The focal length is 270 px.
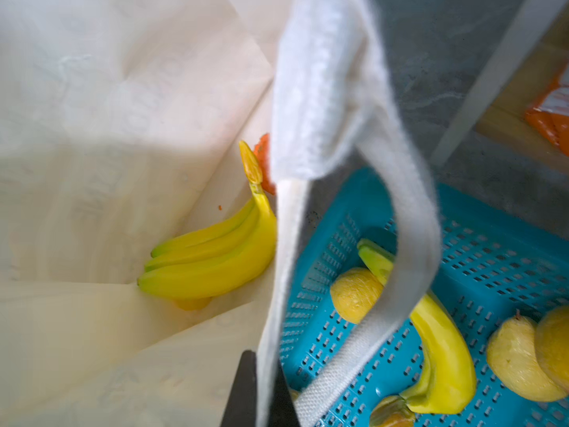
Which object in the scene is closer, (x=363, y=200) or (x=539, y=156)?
(x=539, y=156)

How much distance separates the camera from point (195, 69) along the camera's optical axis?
10.19 inches

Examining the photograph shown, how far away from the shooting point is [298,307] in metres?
0.271

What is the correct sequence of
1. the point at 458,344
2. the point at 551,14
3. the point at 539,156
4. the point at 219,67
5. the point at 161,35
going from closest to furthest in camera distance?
the point at 551,14
the point at 539,156
the point at 161,35
the point at 458,344
the point at 219,67

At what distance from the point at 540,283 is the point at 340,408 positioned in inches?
8.65

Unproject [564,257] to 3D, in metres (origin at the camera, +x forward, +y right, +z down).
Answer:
(0.208, 0.195, 0.029)

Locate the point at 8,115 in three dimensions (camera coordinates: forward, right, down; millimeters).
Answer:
(174, -202, -67)

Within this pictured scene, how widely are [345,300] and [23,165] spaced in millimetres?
309

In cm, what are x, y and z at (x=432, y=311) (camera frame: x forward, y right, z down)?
(25.0, 12.9, 8.1)

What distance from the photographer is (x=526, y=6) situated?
0.365 ft

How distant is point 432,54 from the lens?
1.202 ft

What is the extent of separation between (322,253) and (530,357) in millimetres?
184

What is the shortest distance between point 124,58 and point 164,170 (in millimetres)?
109

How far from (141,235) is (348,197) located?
0.233 metres

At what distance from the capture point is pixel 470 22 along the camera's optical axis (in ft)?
1.193

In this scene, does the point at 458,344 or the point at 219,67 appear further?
the point at 219,67

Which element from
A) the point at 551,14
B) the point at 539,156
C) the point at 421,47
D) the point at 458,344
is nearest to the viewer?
the point at 551,14

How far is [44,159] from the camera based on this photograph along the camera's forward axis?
0.203 meters

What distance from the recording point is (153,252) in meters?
0.317

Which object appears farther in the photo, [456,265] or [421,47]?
[421,47]

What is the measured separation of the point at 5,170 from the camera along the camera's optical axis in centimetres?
18.7

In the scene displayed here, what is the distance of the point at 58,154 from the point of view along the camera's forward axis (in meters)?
0.210

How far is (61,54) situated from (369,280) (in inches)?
12.53
